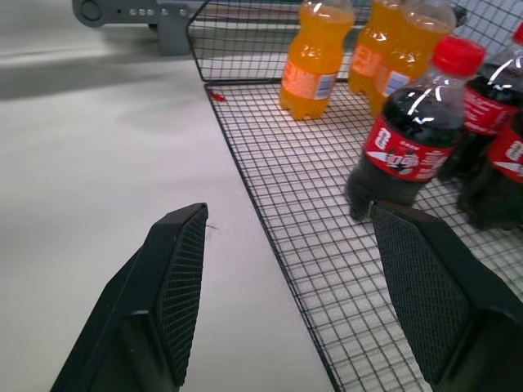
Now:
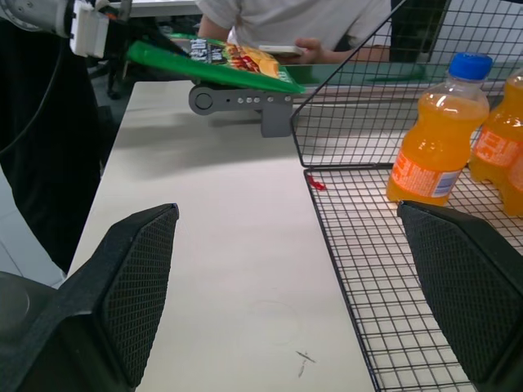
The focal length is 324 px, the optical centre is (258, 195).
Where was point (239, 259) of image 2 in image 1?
[146, 160]
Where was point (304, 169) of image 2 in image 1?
[204, 83]
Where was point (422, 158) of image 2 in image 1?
[304, 63]
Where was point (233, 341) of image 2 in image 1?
[145, 224]
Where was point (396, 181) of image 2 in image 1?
[286, 88]
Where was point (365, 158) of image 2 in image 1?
[261, 72]
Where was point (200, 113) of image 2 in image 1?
[89, 25]
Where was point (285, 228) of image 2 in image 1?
[188, 133]
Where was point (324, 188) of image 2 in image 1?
[225, 100]
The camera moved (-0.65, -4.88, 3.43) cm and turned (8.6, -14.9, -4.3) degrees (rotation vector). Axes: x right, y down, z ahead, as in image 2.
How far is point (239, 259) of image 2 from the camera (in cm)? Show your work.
Match in image 1: (146, 160)
Lens distortion: small
Corrected for the turn = (146, 160) rotated by (-8.6, 14.9, 4.3) degrees = (236, 205)
Shift in y = 205 - 259 = -54 px
Pixels from centre = 205 - 195 = 10 px
Depth = (focal length × move down - pixels from centre × move ahead) / shift = (324 × (-4.88) - 10 × 3.43) / (-54) = (-1581.12 - 34.3) / (-54) = -1615.42 / (-54) = 29.9 cm
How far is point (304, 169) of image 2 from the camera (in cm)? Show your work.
Match in image 1: (204, 83)
Lens distortion: small
Corrected for the turn = (204, 83) rotated by (-8.6, 14.9, 4.3) degrees = (296, 135)
Shift in y = 135 - 169 = -34 px
Pixels from centre = 135 - 195 = -60 px
Depth = (focal length × move down - pixels from centre × move ahead) / shift = (324 × (-4.88) - (-60) × 3.43) / (-34) = (-1581.12 - (-205.8)) / (-34) = -1375.32 / (-34) = 40.5 cm
